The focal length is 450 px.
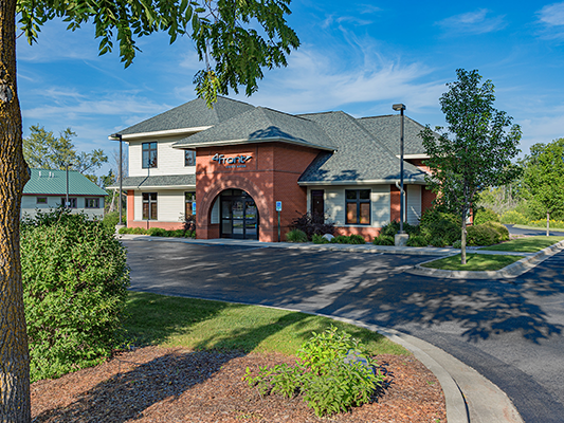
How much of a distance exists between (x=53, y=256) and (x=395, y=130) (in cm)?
2967

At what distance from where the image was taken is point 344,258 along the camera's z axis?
19.1 meters

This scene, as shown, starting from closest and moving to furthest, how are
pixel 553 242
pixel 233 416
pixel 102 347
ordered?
pixel 233 416
pixel 102 347
pixel 553 242

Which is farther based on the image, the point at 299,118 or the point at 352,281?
the point at 299,118

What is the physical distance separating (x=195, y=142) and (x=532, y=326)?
23.2 m

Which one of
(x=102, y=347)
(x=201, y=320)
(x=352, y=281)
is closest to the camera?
(x=102, y=347)

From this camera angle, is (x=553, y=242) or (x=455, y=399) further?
(x=553, y=242)

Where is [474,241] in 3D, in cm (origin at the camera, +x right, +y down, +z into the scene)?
(1003, 157, 2373)

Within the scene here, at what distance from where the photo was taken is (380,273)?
1474 centimetres

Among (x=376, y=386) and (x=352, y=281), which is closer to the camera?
(x=376, y=386)

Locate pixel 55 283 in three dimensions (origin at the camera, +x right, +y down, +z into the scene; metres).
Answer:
(-2.81, 0.90, 5.47)

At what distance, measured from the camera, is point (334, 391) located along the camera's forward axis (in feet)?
14.0

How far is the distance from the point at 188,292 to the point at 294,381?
7.16 m

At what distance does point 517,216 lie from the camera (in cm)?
4877

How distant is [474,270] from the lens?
1445 cm

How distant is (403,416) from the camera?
171 inches

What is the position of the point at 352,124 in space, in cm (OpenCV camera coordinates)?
(510, -630, 3252)

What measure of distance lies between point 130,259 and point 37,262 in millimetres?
13624

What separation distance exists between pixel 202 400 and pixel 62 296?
2217 millimetres

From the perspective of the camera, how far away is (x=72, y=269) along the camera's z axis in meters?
5.46

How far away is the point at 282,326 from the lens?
25.5 ft

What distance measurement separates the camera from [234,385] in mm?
5009

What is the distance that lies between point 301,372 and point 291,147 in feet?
75.7
